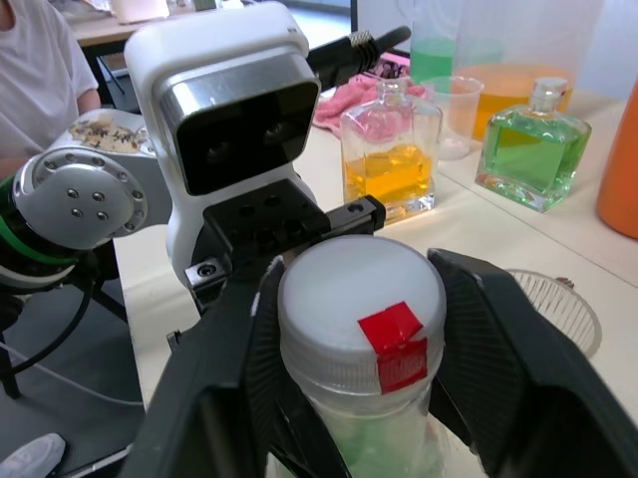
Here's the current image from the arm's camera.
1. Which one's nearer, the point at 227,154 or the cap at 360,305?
cap at 360,305
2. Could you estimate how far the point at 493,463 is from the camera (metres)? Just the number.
0.07
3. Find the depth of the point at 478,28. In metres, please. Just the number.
0.50
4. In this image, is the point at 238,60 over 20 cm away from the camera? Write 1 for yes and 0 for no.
0
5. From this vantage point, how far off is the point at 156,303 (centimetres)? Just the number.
35
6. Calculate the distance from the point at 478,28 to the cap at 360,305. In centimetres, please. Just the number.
54
